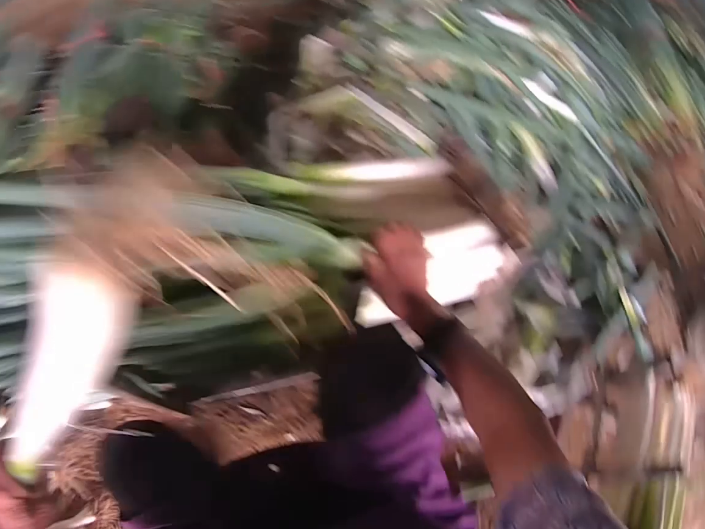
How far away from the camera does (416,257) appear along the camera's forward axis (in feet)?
1.640

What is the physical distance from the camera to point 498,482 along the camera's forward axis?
277 millimetres

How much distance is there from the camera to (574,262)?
930mm

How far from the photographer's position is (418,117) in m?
0.916

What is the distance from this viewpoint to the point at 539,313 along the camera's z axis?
33.98 inches

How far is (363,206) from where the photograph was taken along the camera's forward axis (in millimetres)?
595

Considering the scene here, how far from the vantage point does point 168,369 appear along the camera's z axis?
0.453 m

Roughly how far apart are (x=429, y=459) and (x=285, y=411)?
44.5 cm

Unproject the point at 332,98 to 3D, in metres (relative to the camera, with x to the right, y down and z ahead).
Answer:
(-0.035, -0.442, 0.940)

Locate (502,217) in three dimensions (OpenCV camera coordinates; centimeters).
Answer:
(24.2, -7.3, 55.9)

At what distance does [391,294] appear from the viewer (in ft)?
1.580

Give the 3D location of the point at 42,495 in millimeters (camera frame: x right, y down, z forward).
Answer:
(-274, 226, 210)

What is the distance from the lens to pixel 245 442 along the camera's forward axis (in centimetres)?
68.9
